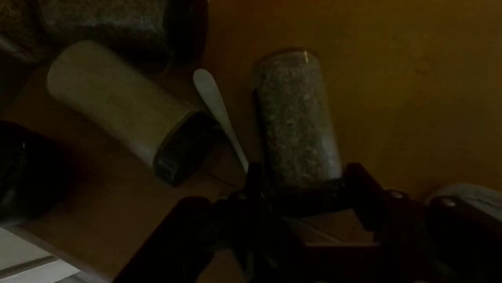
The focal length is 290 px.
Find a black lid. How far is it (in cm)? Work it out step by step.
Pixel: (183, 150)
Edges: (163, 179), (208, 116)
Size in the image = √((208 - 163)² + (179 - 116)²) = 77 px
Actual size ≈ 4.1 cm
Depth = focal length · actual size / size in the image = 290 · 4.1 / 77 = 15.4 cm
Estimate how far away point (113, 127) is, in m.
0.150
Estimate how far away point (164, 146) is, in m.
0.145
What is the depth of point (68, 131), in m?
0.187
